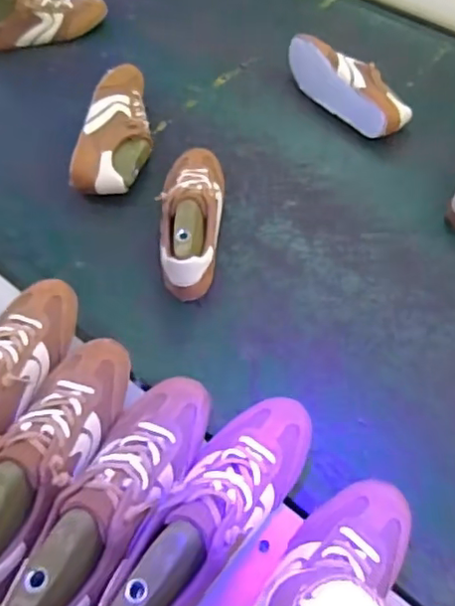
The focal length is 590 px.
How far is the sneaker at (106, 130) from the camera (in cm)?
85.6
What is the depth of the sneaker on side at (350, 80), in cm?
94.5
